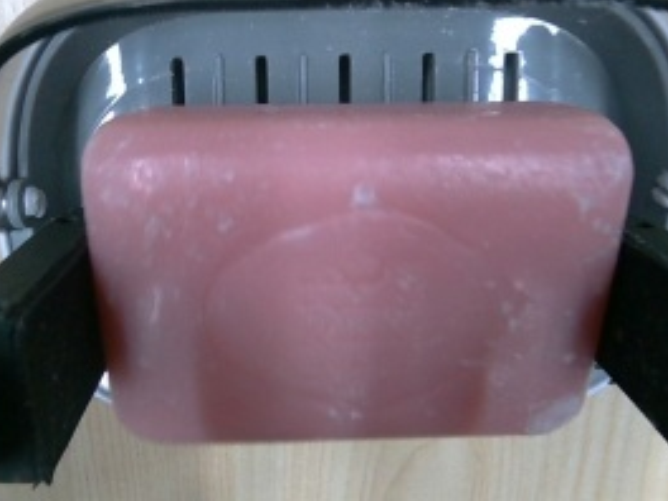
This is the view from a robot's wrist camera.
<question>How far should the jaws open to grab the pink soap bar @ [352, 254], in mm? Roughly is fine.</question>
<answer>Probably around 50 millimetres.</answer>
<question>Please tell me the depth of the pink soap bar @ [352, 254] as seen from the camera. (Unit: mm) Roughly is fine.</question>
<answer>74 millimetres from the camera.</answer>
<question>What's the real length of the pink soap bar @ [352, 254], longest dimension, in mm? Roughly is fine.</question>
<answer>It's 73 millimetres long.</answer>
